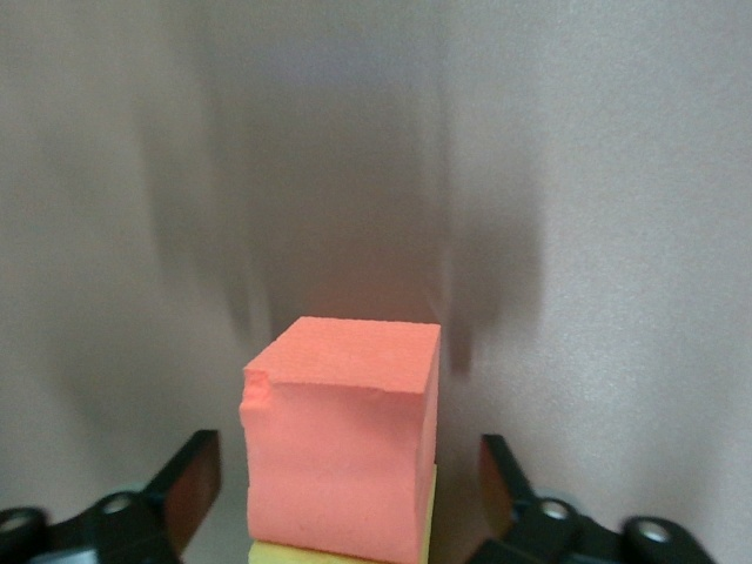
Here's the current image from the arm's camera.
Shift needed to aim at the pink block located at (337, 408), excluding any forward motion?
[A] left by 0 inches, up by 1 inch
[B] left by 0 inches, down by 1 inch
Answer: [A]
